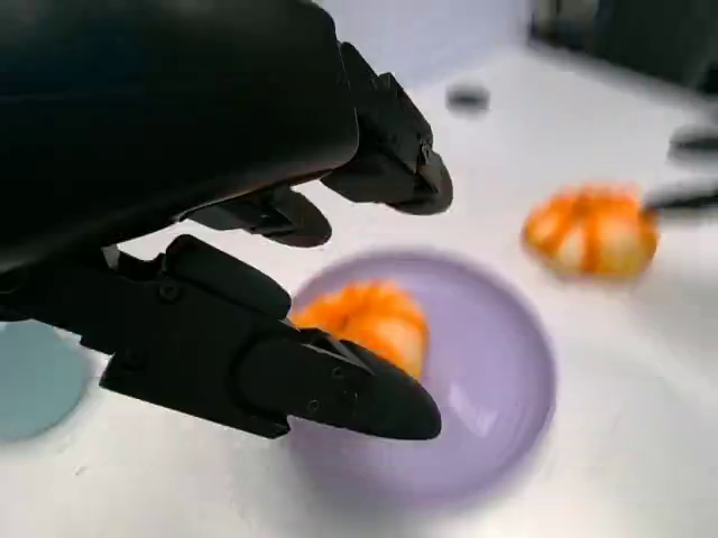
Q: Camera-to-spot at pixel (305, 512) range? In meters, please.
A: About 0.268 m
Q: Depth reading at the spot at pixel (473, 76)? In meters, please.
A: About 0.631 m
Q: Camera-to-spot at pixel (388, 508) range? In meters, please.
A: About 0.268 m
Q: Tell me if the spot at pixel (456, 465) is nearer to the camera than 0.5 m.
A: Yes
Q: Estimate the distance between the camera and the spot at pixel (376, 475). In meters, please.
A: About 0.274 m
